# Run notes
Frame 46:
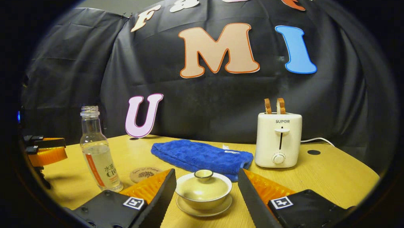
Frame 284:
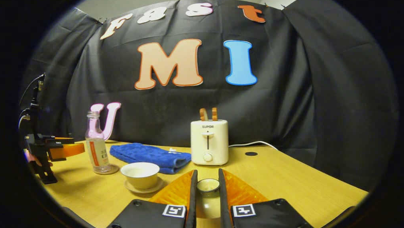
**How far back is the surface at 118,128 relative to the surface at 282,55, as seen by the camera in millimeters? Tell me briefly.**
Around 147 millimetres, I think.

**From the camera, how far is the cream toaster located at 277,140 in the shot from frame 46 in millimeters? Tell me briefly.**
Depth: 285 millimetres.

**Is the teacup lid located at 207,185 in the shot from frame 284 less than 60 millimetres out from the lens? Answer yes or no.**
no

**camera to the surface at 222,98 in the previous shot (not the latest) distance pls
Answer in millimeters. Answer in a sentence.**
That's 588 millimetres.

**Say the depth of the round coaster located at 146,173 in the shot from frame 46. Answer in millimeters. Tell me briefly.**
284 millimetres.

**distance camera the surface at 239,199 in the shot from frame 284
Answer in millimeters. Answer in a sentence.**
The camera is 71 millimetres from the surface at 239,199 in the shot from frame 284.

